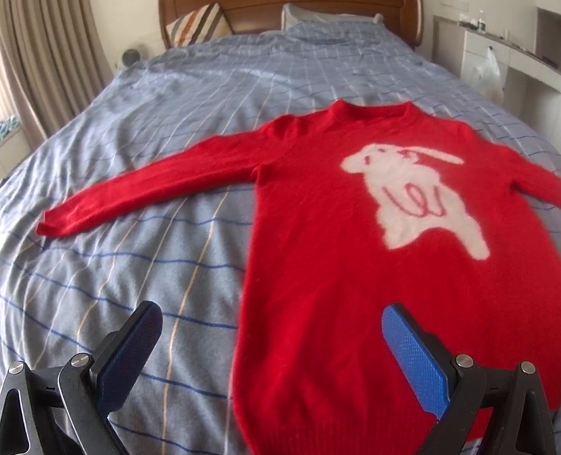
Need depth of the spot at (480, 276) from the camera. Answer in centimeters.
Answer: 17.1 cm
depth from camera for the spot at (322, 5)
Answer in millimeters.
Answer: 1207 mm
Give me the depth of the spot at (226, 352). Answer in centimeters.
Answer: 16.6 cm
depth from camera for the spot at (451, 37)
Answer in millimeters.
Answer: 1138 mm
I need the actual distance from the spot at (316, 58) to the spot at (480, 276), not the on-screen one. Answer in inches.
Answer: 37.9 in
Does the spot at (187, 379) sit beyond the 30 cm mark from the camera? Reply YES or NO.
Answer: NO
